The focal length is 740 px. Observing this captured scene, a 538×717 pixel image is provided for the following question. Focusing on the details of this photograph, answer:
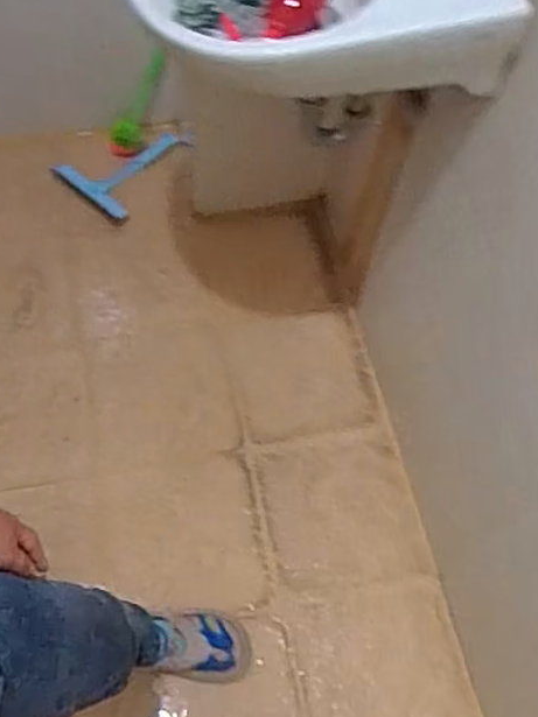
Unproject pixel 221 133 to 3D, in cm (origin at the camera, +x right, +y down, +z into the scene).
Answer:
(-11.3, -53.1, 172.5)

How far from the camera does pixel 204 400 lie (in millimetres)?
1485

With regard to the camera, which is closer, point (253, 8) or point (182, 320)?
point (253, 8)

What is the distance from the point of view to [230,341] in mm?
1565

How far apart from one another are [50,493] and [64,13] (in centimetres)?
104.8

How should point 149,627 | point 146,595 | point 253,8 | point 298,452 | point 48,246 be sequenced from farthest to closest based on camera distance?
point 48,246
point 298,452
point 146,595
point 149,627
point 253,8

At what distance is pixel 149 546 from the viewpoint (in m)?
1.359

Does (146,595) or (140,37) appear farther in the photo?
(140,37)

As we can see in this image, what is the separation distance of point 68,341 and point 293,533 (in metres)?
0.595

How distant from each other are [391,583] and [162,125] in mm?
1139

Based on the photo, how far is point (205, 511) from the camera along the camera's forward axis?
140.2cm

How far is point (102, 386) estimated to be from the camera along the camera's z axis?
4.838ft

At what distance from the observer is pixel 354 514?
1.411 meters

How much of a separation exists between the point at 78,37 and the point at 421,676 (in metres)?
1.494

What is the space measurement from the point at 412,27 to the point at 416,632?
990 mm

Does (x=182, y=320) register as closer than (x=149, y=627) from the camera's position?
No

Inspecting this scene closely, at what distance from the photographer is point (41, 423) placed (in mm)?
1427

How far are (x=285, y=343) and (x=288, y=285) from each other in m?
0.144

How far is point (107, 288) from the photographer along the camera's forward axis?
5.213ft

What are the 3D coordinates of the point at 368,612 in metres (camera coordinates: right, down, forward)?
(0.171, 0.440, 1.327)

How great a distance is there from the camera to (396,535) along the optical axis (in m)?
1.392

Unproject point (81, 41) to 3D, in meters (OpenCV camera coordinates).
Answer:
(-0.433, -0.731, 1.662)

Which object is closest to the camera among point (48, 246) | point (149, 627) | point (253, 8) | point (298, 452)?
point (253, 8)
